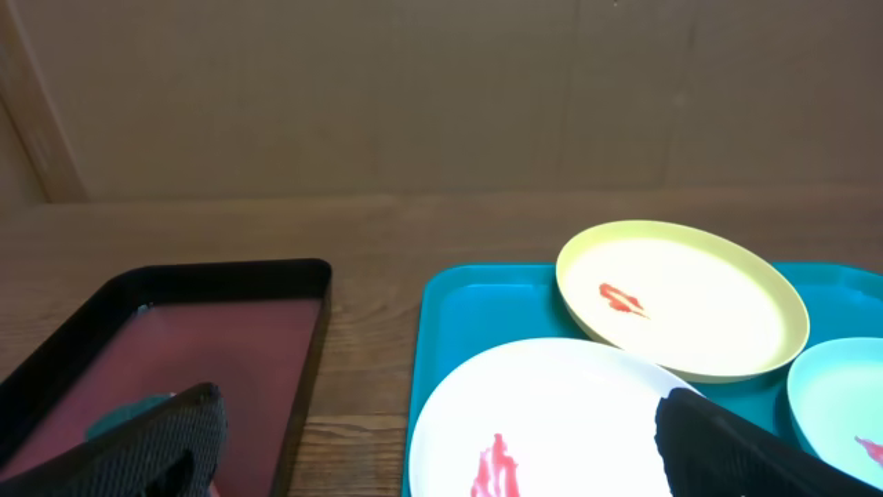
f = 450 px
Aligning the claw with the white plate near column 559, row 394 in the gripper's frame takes 3.1 inches to the right and 5.7 inches down.
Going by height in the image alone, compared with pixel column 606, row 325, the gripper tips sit lower.
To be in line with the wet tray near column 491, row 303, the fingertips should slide 1.7 inches to the right.
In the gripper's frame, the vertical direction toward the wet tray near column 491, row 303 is down.
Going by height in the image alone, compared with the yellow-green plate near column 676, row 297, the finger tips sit lower.
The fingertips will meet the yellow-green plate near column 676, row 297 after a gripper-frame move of 7.8 inches to the right, 5.2 inches down and 10.0 inches forward.
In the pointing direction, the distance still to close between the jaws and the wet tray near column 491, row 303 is 10.3 inches.
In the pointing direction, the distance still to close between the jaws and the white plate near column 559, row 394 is 6.1 inches.
